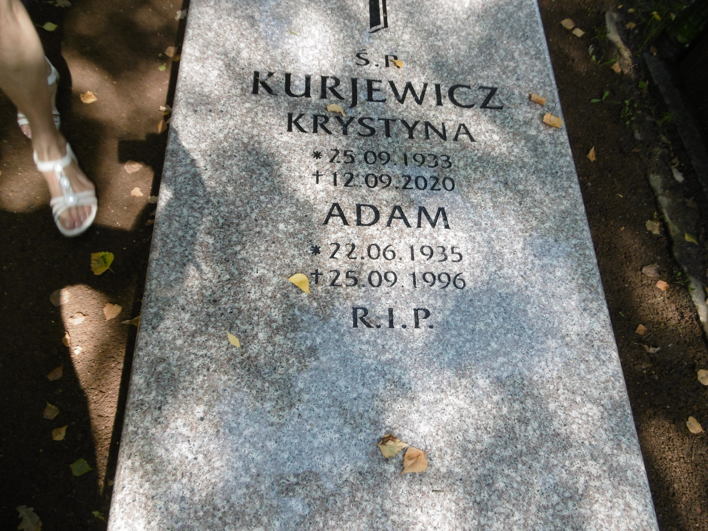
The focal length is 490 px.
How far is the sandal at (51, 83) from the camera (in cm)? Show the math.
Endpoints: (45, 56), (29, 138)
Actual size ≈ 21.1 cm
Apparent size = √((45 − 29)² + (138 − 56)²) = 84 px
Depth = focal length × actual size / apparent size = 490 × 21.1 / 84 = 123.1 cm
